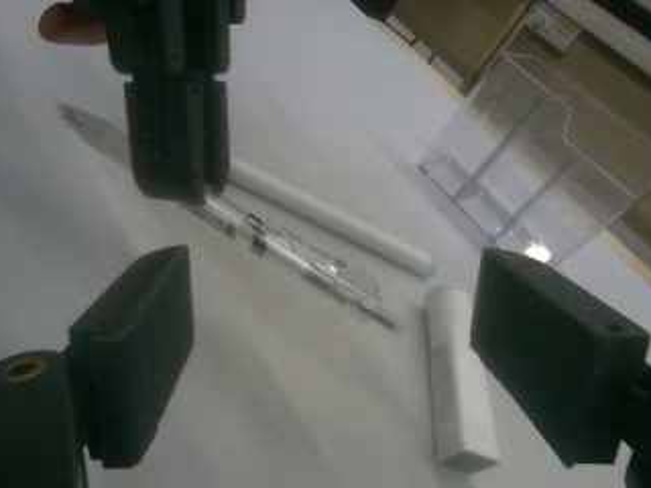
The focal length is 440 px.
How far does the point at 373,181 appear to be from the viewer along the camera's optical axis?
32.6 centimetres

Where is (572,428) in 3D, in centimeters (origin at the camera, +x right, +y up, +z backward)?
(4.0, -3.0, -7.4)

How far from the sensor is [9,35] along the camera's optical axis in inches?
9.83

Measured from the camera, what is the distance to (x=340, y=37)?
49.1 centimetres

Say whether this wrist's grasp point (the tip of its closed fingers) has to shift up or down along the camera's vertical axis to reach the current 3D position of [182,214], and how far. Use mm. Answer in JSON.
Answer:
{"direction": "up", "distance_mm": 22}

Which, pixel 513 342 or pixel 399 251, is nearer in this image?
pixel 513 342

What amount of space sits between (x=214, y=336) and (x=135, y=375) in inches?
4.87

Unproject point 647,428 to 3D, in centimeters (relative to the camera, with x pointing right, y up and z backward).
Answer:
(4.6, -2.7, -6.7)

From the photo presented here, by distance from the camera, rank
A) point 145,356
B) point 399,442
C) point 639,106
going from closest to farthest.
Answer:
point 145,356 < point 399,442 < point 639,106

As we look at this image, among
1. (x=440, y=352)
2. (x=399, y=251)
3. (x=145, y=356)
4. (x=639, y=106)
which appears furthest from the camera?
(x=639, y=106)

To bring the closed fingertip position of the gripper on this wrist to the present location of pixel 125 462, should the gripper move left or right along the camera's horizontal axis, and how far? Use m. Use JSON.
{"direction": "left", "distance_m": 0.032}

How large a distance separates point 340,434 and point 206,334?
70 mm

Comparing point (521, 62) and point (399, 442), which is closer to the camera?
point (399, 442)

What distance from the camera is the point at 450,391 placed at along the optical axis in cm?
20.4

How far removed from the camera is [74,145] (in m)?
0.219

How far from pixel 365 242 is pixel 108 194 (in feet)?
0.471

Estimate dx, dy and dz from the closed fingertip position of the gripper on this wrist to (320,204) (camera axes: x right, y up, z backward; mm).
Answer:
(-4, 30, -148)

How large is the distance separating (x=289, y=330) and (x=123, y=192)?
0.108 metres

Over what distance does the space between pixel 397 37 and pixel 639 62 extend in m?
1.037

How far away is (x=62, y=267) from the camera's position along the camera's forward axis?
17.4cm

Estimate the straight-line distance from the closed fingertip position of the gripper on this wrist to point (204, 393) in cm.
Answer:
9.0

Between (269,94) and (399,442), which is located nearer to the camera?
(399,442)

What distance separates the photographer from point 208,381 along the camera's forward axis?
0.173 m

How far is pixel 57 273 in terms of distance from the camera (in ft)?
0.563

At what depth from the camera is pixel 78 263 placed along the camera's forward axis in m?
0.179

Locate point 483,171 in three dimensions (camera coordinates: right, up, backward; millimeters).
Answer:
(115, 53, -333)

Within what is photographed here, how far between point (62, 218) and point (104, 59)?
0.142m
